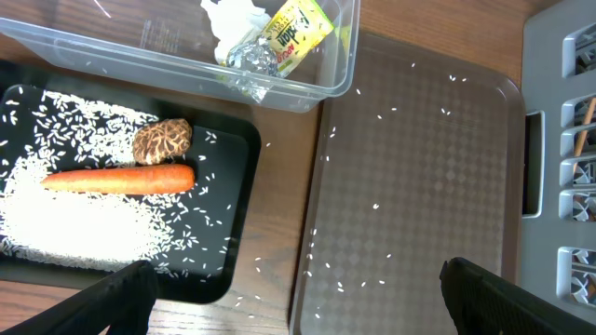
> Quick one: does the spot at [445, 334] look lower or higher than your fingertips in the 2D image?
In the 2D image, the spot at [445, 334] appears lower than the fingertips.
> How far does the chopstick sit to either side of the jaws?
I'd say 34.6 cm right.
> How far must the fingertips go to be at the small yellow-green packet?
My estimate: 30.4 cm.
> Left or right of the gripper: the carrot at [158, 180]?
Left, I think.
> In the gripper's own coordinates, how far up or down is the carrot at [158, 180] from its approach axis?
It's 7.1 cm down in the gripper's frame.
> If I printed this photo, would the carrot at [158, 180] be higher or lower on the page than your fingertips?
In the photo, the carrot at [158, 180] appears higher than the fingertips.
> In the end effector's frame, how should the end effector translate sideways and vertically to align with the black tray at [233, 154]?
It's 7.5 cm left and 6.4 cm down.
